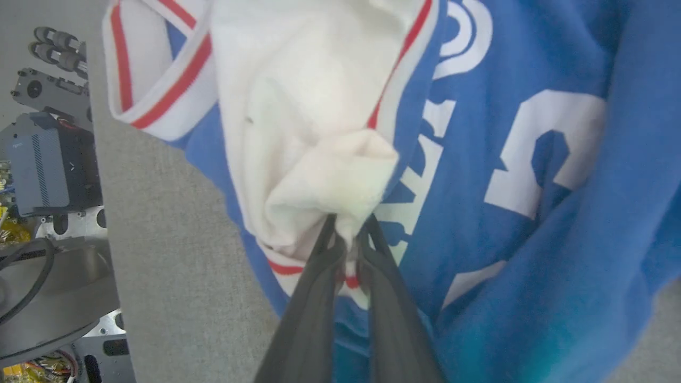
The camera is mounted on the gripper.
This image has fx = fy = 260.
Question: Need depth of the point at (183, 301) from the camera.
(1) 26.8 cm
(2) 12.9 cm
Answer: 2

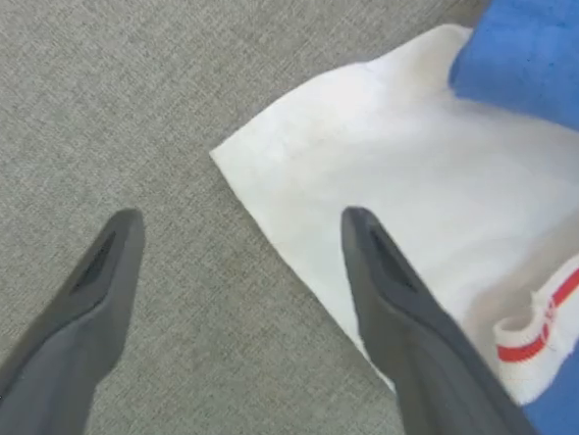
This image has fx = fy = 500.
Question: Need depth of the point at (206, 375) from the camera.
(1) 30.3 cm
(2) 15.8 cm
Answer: 2

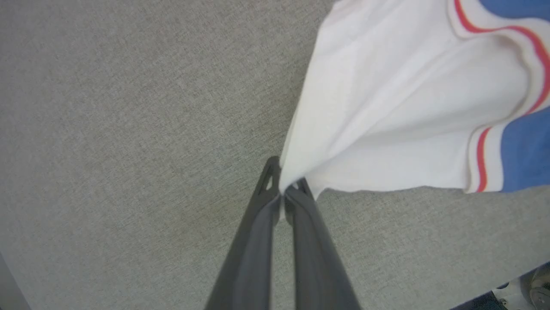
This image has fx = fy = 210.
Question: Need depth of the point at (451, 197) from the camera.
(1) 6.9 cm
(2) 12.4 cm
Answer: 2

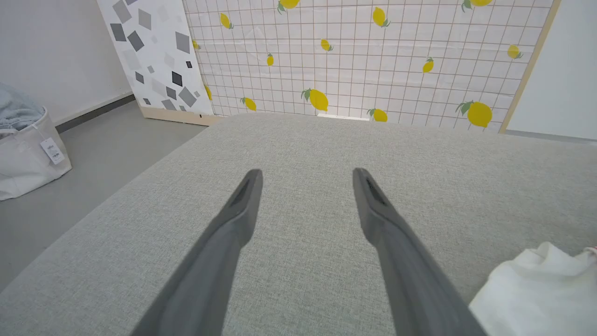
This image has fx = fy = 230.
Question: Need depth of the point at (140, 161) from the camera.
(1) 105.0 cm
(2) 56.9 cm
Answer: 1

